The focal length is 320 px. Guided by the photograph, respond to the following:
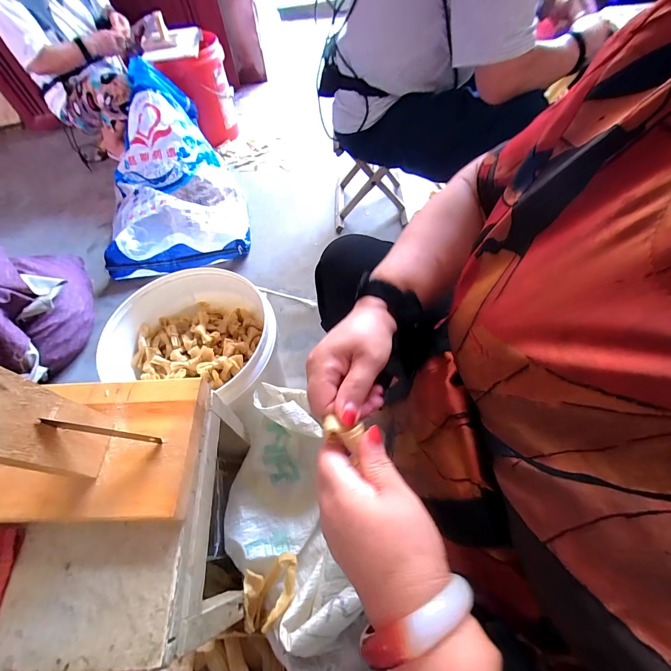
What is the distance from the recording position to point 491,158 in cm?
32.0

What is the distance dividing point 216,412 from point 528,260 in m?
0.381

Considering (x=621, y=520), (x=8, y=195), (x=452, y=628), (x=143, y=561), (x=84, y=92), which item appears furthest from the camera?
(x=8, y=195)

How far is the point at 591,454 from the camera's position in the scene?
0.167 m

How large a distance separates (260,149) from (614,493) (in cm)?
172.7

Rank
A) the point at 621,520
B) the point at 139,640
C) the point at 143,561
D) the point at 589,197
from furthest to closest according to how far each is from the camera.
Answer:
the point at 143,561 → the point at 139,640 → the point at 589,197 → the point at 621,520

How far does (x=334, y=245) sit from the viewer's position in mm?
524

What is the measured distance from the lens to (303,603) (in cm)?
42.2

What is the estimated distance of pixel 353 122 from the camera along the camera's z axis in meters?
0.816

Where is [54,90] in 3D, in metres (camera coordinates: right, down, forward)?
(-1.130, -0.985, 1.275)

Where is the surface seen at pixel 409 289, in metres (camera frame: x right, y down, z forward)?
(0.071, -0.045, 0.313)

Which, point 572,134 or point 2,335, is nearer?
point 572,134

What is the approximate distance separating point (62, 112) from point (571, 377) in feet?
6.539

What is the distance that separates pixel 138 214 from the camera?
3.516ft

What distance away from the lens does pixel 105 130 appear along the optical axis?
1.363 m

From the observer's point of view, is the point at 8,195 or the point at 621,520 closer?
the point at 621,520

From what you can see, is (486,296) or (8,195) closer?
(486,296)

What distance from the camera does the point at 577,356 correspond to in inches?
6.78

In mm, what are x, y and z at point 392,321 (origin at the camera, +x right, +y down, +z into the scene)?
(53, -13, 300)

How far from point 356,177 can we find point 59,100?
1.274 m

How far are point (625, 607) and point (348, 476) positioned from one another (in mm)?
145

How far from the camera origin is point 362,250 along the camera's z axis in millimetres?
529

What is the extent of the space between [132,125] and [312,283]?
948 millimetres
